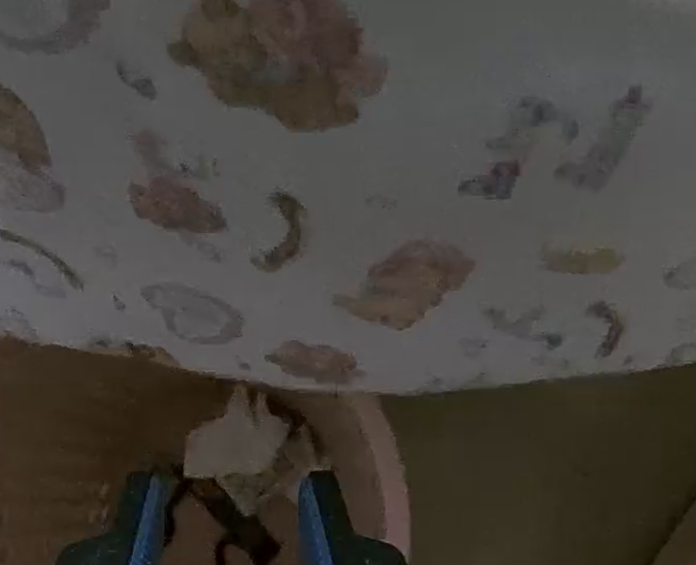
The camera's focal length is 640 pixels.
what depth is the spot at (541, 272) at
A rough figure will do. 14 cm
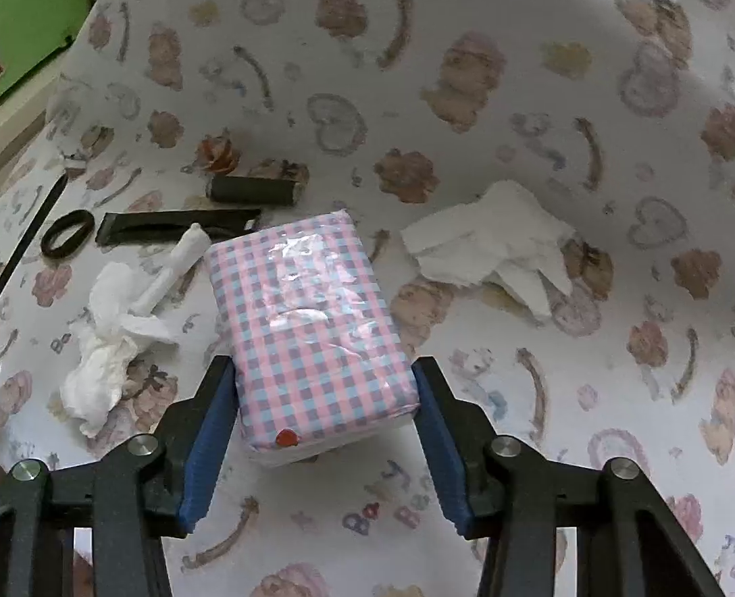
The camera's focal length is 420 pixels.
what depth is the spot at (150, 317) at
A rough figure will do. 18 cm
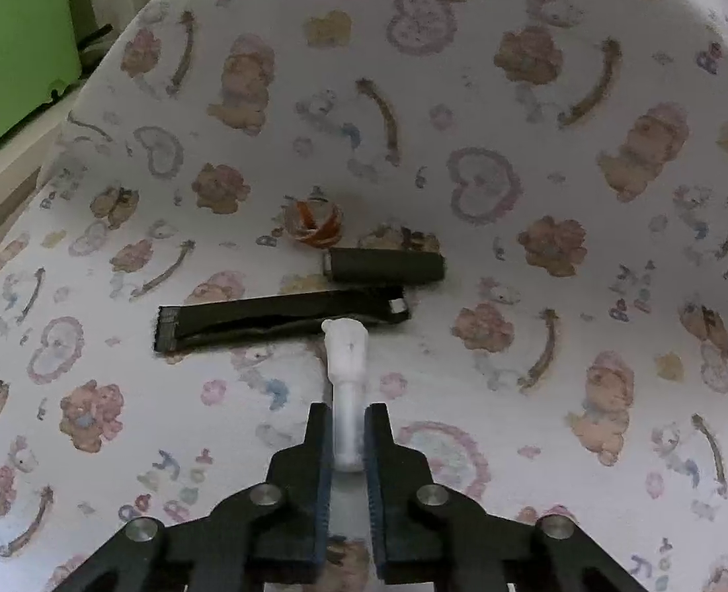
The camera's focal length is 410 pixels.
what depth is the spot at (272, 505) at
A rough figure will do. 7 cm
